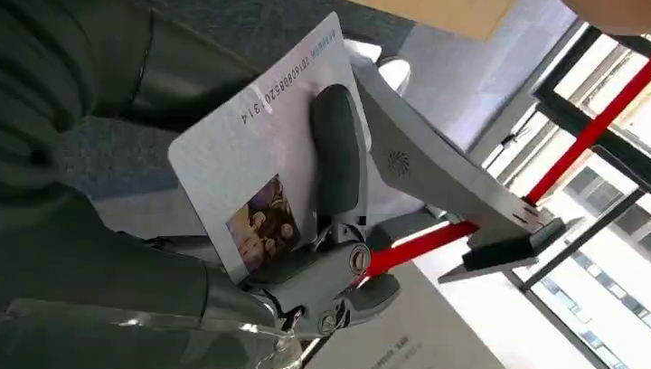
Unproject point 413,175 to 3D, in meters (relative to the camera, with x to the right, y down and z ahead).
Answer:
(0.300, -0.029, 1.330)

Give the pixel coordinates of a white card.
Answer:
(254, 165)

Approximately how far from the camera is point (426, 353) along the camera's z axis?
2924mm

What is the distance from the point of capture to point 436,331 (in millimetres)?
2889

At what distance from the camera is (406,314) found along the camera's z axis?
119.45 inches

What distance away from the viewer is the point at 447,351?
283.3cm

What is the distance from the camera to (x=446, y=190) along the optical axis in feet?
4.107

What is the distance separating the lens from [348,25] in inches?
58.43

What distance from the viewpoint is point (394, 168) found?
1.384 m

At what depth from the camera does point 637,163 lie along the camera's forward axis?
2674 millimetres
